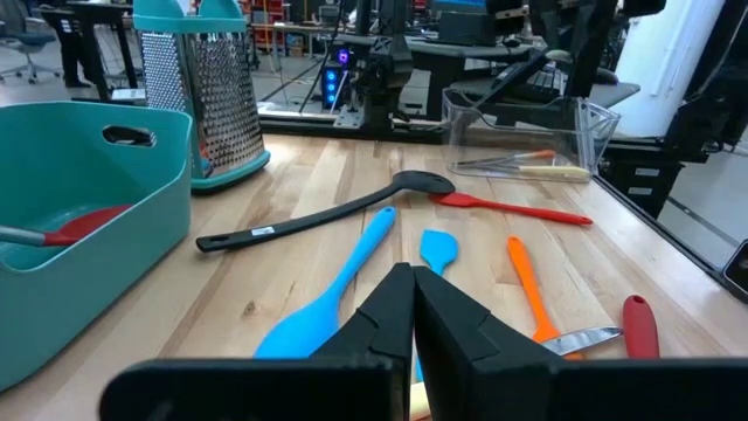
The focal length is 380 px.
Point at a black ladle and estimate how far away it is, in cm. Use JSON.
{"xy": [424, 181], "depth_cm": 51.0}
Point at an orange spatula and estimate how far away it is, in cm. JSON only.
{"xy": [546, 332], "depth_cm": 29.6}
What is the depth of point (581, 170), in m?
0.606
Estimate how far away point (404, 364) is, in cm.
6.0
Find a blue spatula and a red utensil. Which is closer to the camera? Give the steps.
Blue spatula: pixel (437, 241), depth ≈ 41.2 cm
Red utensil: pixel (639, 326), depth ≈ 29.6 cm
Comparison: 29.6 < 41.2
Closer to the camera: red utensil
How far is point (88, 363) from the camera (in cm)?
25.5
